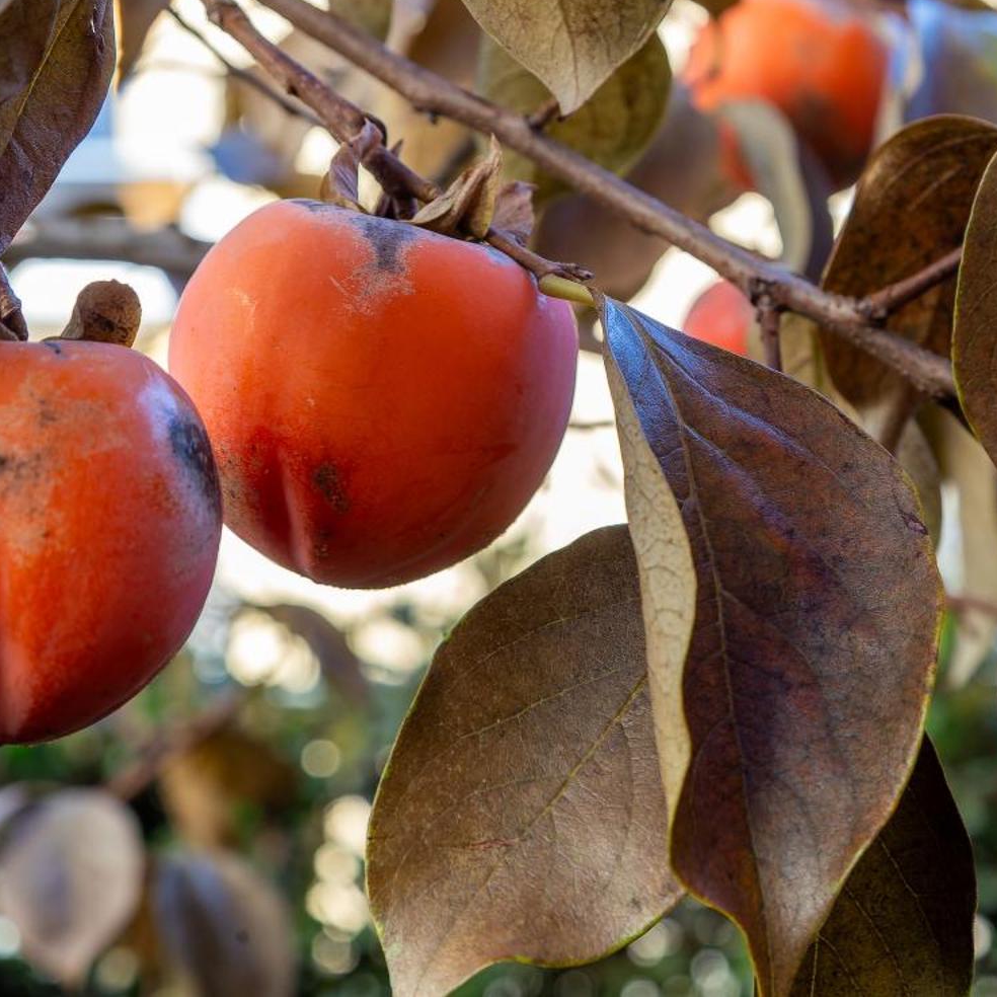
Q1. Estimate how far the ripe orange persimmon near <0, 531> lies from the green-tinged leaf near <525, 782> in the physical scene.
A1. roughly 104 millimeters

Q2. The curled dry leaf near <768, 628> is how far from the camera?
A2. roughly 409 millimeters

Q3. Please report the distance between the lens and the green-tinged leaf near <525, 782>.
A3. roughly 443 millimeters

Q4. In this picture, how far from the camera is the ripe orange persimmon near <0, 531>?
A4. roughly 404 millimeters

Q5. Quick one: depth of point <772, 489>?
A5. roughly 427 millimeters

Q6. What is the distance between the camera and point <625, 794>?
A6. roughly 440 millimeters

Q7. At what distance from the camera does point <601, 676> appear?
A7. roughly 451 millimeters

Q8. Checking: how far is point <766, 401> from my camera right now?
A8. roughly 440 millimeters

